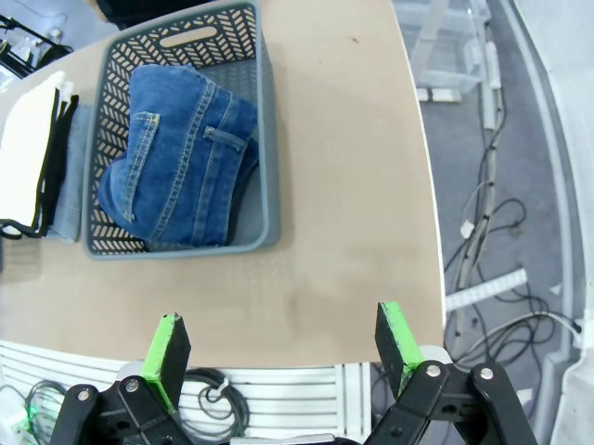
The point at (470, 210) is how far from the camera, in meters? 1.26
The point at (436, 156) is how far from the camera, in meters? 1.30
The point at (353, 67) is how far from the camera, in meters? 0.44
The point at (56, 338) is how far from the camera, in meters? 0.47
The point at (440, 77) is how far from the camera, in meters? 1.23
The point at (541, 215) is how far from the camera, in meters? 1.21
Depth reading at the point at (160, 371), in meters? 0.10
